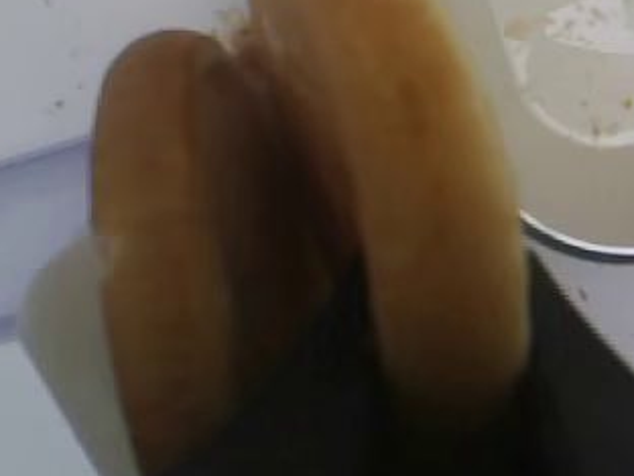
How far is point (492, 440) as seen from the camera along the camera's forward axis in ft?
0.304

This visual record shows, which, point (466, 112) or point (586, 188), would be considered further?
point (586, 188)

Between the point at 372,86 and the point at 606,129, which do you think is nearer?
the point at 372,86

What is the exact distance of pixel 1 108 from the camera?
0.188m

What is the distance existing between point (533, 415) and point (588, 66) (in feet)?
0.341

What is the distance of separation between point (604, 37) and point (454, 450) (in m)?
0.101

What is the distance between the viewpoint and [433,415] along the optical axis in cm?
9.1

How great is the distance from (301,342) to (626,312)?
0.120 m

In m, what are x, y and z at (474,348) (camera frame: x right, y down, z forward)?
(0.014, 0.010, 0.089)

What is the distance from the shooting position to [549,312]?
9.8 cm

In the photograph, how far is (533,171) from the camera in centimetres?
17.9

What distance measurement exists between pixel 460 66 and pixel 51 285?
7.0cm

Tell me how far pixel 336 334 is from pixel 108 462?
5.8cm

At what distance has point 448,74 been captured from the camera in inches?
3.49

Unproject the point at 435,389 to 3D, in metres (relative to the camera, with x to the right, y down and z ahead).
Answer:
(0.011, 0.013, 0.090)

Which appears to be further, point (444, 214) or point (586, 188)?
point (586, 188)

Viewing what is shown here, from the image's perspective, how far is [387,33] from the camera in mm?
90

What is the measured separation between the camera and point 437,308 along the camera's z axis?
0.288 feet

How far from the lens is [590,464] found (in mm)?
73

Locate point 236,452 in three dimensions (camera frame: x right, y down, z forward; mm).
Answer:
(-6, 16, 79)
